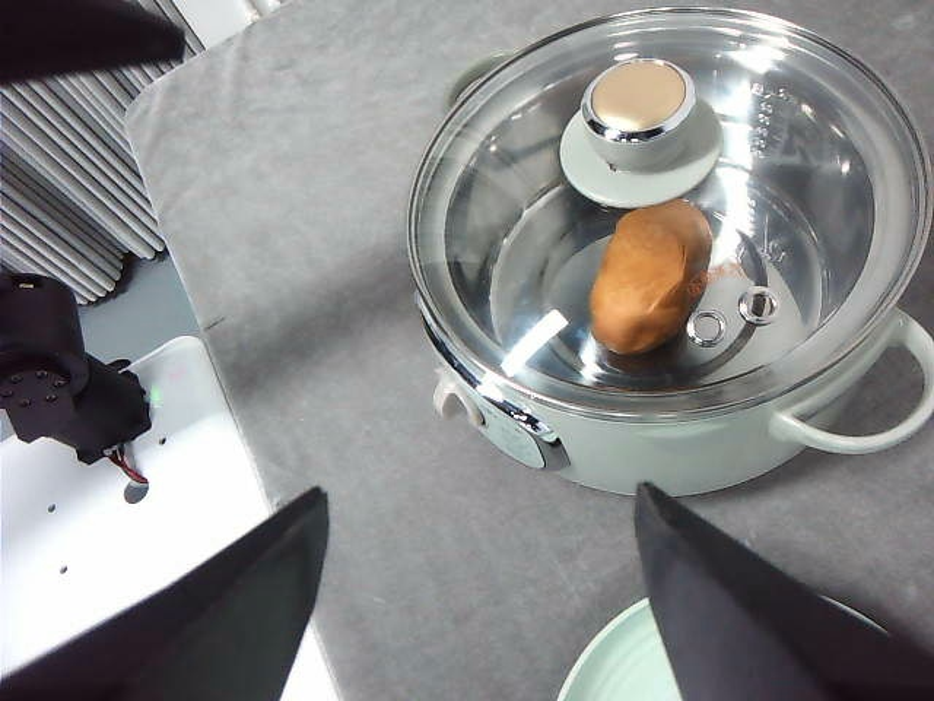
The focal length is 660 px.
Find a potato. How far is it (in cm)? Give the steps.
Pixel: (650, 281)
Edges: (604, 259), (700, 294)
Span in the image = √((700 − 604)² + (294 − 259)²) = 102 px
Real span ≈ 5.3 cm
Distance from the camera = focal length × real span ÷ span in the image = 660 × 5.3 ÷ 102 = 34.3 cm
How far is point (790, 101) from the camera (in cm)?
34.4
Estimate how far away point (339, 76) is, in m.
0.619
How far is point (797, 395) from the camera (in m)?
0.268
